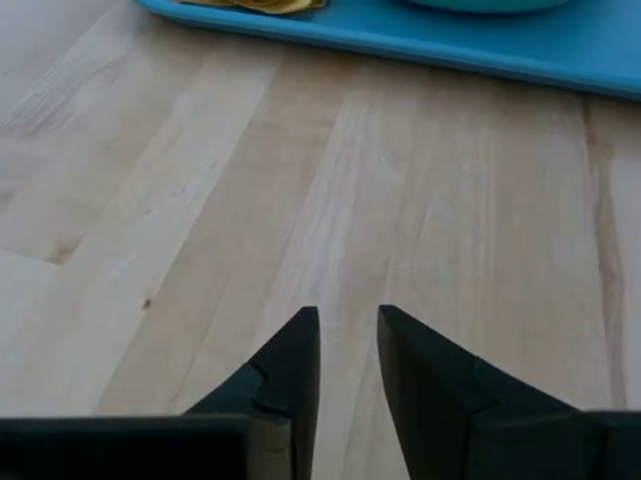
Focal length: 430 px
Based on this photo, what's the distance between the point at (530, 78) and the point at (632, 79) (millimeters)?
~52mm
The point at (152, 391) is how far from the camera (millimeters)?
Approximately 164mm.
Need depth of the point at (92, 214) from the camera. Answer in millimeters.
210mm from the camera.
So how far away from us is the point at (134, 335) in this picture (millimeters)?
It's roughly 176mm from the lens.
How much more depth does the point at (538, 22) have than the point at (130, 158) (millimeters)?
Estimated 82mm.
If you stretched a string from the point at (152, 391) straight to the point at (134, 335), how long would it be (millimeters)?
26mm
What is the true 3D distance from the point at (538, 22) to the point at (92, 214) (millimeters)?
roughly 320mm
